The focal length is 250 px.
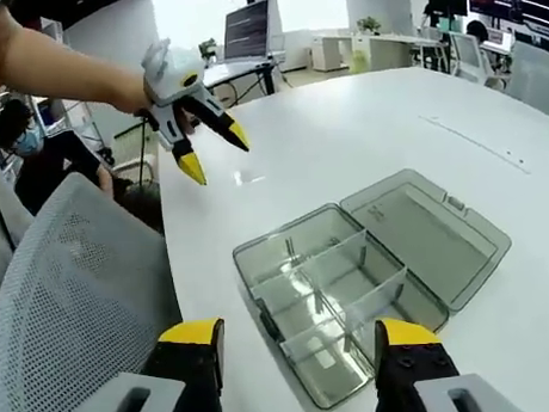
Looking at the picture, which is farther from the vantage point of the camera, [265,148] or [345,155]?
[265,148]

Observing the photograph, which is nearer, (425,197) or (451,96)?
(425,197)

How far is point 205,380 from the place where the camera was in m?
0.064

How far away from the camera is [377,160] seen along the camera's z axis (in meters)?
0.381

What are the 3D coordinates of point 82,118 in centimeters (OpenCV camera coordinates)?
(-248.9, -111.9, 240.6)

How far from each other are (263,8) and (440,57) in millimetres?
3790

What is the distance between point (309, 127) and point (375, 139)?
152mm

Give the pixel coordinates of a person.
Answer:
(20,140)

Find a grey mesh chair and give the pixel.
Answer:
[68, 301]

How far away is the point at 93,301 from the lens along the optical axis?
187 millimetres

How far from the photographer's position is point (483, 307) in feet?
0.540

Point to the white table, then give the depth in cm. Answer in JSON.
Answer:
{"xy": [366, 134], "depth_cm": 46.0}

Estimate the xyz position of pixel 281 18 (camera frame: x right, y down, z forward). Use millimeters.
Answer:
(59, -3416, 3665)

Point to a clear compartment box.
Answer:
(331, 303)

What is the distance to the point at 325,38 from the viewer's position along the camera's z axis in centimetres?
376.2

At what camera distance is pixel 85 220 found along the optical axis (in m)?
0.229

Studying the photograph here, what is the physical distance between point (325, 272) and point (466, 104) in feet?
2.320

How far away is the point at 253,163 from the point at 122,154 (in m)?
3.470

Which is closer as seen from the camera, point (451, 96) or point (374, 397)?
point (374, 397)

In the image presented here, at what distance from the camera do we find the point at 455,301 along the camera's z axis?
0.483 ft

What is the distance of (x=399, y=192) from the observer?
0.271 m
